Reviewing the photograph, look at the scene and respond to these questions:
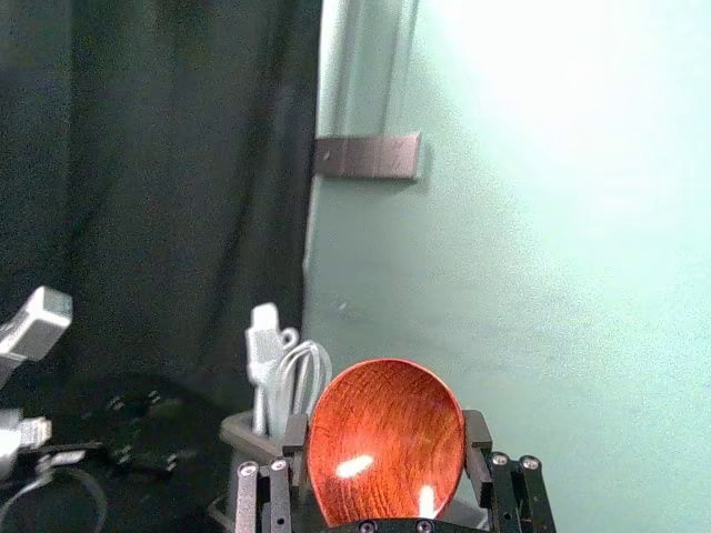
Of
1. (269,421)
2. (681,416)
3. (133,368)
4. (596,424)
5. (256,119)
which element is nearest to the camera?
(269,421)

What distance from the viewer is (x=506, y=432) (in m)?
0.80

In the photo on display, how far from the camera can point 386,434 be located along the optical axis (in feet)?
0.52

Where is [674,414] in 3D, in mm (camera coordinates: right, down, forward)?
(490, 226, 663)

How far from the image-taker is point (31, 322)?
317mm

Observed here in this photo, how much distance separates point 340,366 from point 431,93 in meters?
0.62

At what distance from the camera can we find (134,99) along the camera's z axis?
77.0cm

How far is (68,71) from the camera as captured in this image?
27.05 inches

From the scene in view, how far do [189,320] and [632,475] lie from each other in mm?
849

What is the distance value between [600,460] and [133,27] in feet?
3.54

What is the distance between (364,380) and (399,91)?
0.88 meters

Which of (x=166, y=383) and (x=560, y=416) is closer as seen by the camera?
(x=560, y=416)

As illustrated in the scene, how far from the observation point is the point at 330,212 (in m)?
1.03

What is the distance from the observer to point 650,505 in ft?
2.23

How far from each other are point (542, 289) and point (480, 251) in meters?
0.13

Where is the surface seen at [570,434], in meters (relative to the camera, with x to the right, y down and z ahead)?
(0.370, 0.287, 0.743)

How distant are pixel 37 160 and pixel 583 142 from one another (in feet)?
2.91

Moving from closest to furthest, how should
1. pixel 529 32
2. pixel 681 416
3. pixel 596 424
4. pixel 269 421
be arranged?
pixel 269 421 → pixel 681 416 → pixel 596 424 → pixel 529 32

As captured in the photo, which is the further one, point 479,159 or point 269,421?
point 479,159

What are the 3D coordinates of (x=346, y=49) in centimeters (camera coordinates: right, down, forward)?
(-1.9, -50.2, 100.1)

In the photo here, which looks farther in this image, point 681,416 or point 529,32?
point 529,32

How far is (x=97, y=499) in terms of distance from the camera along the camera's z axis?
484mm

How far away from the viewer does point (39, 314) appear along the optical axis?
0.32 meters
